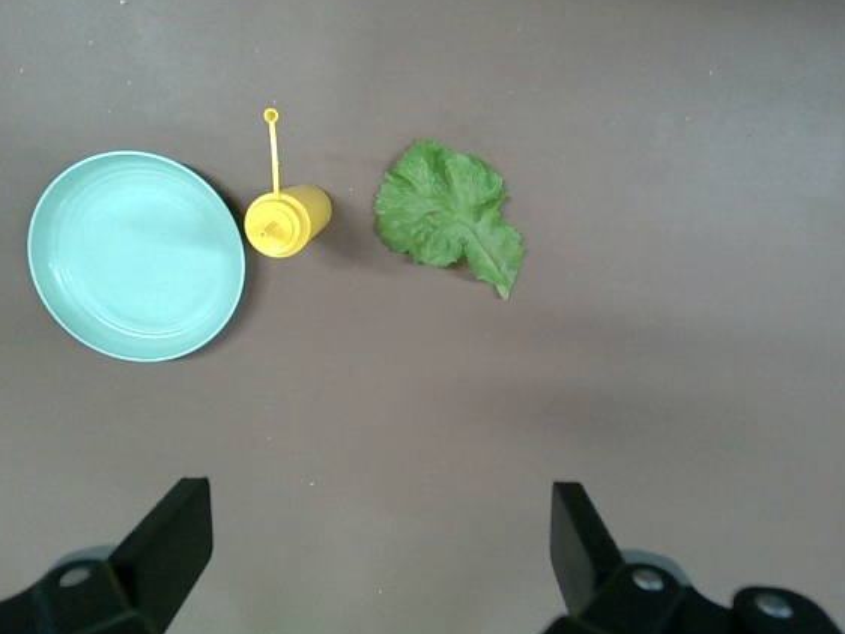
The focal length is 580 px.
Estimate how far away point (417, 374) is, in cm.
58.9
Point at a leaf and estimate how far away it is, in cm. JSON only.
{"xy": [439, 199], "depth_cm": 53.2}
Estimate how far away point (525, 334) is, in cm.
58.2
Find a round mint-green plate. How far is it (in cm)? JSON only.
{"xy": [136, 247], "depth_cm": 55.2}
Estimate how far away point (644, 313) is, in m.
0.579
